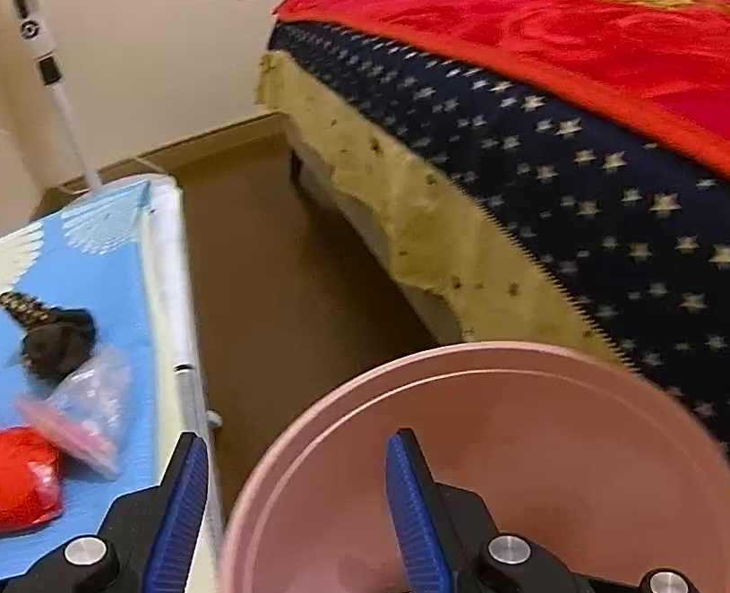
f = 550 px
Q: Camera distance of the surface at (279, 482)?
Options: 1022 mm | 521 mm | 265 mm
A: 265 mm
Q: Is the surface at (37, 382) farther from the camera than the surface at (279, 150)?
Options: Yes | No
A: No
Q: What's the difference between how far the surface at (650, 528) is and how far the surface at (716, 368) is from the camera?
Options: 6 mm | 23 mm | 12 mm | 44 mm
A: 44 mm
Q: The surface at (655, 250) vs the surface at (55, 167), which is nearer the lens?
Options: the surface at (55, 167) | the surface at (655, 250)
A: the surface at (655, 250)
